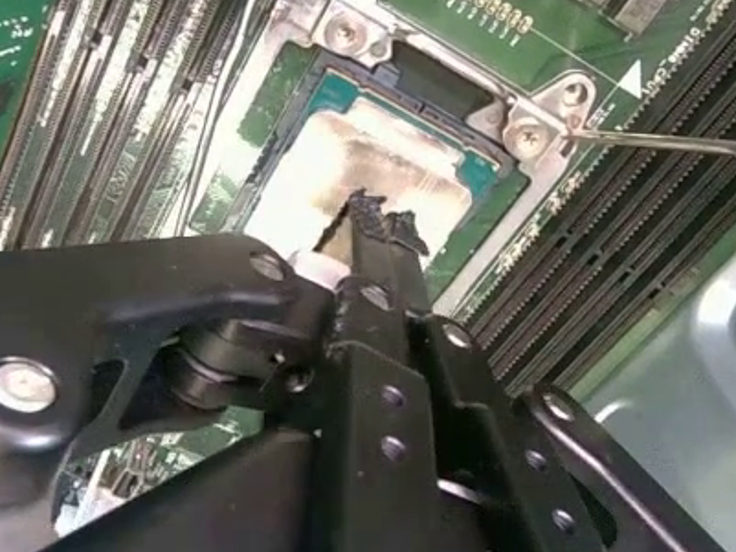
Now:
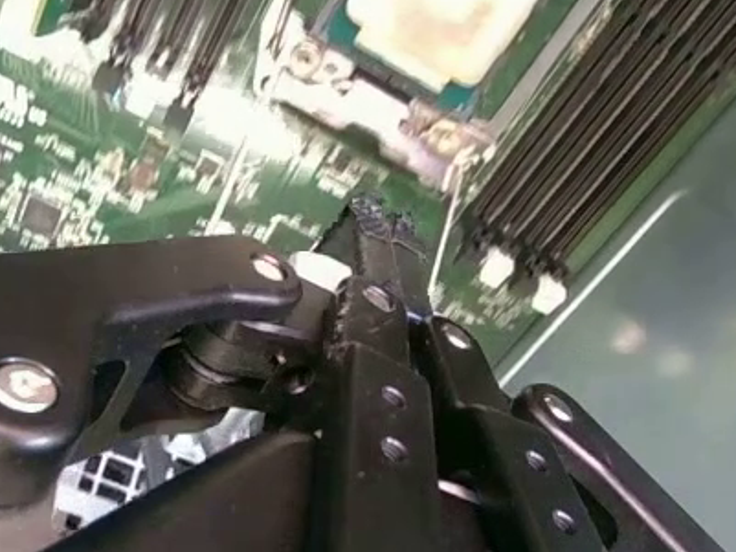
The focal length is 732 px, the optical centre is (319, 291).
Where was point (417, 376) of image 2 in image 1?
on the gripper
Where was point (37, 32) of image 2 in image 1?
out of view
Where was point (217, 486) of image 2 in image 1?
on the gripper
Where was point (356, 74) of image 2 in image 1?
hidden
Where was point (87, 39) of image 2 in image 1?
out of view
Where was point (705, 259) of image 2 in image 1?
hidden
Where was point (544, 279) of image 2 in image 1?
hidden
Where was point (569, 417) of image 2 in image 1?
on the gripper
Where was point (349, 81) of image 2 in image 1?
hidden
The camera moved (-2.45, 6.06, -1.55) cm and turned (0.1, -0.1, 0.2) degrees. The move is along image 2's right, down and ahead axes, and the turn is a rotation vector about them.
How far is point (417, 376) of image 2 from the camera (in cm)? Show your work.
In image 1: it moves with the camera, so can't triangulate
Depth by eye ~ 10.2 cm
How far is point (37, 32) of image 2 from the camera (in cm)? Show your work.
In image 1: out of view, so can't triangulate
Depth by eye ~ 16.8 cm
